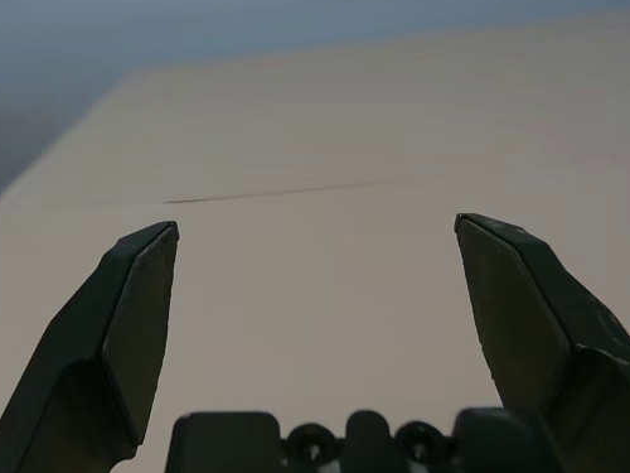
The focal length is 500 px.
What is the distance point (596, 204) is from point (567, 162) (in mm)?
75

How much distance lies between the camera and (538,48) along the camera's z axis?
0.75 meters

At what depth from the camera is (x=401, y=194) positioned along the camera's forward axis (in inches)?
16.63

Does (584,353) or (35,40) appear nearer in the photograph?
(584,353)

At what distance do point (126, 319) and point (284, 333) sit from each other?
8.20 inches

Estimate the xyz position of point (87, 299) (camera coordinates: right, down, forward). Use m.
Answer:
(-0.042, 0.012, 0.089)

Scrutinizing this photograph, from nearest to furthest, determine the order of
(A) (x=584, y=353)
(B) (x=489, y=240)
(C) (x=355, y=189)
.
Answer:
1. (A) (x=584, y=353)
2. (B) (x=489, y=240)
3. (C) (x=355, y=189)

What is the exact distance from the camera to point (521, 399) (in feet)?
0.31

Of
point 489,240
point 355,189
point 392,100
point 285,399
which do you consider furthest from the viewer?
point 392,100

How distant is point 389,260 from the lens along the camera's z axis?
34.7 cm

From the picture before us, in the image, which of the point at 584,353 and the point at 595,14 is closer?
the point at 584,353

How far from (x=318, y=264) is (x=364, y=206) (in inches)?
3.37

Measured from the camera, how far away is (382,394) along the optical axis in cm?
25.3

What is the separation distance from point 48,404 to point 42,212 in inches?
17.58

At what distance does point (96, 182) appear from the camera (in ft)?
1.65

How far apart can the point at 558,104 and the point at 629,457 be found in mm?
565

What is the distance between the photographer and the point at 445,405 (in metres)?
0.24

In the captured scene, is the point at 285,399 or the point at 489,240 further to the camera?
the point at 285,399

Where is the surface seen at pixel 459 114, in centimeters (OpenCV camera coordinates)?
(16.2, -13.8, 56.5)

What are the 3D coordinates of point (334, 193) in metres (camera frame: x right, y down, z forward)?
(0.017, -0.038, 0.435)

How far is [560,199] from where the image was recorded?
0.39 metres

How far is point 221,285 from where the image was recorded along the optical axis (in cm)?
33.7

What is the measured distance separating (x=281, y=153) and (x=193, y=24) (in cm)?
57.9
